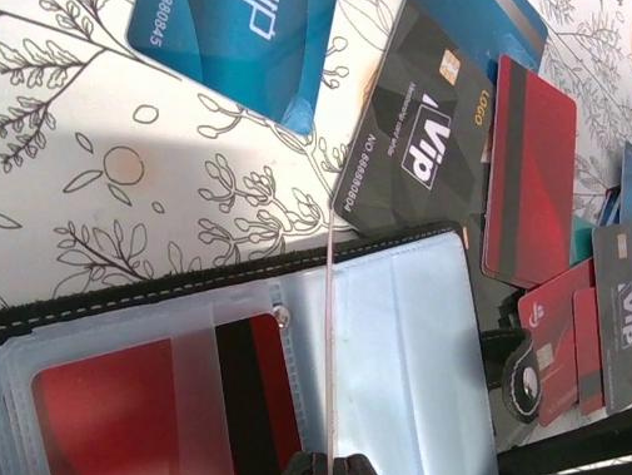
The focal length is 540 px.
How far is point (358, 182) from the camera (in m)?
0.16
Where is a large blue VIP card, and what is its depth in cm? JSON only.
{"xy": [239, 38], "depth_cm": 14.2}
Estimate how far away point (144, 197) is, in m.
0.12
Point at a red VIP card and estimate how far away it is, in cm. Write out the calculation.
Position in the image: (535, 129)
Opposite edges: (523, 287), (540, 77)
Size in pixels = √((540 - 523)² + (287 - 77)²) = 211 px
True size ≈ 8.8 cm
Distance = focal length · true size / size in pixels = 540 · 8.8 / 211 = 22.5 cm
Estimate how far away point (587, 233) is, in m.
0.25
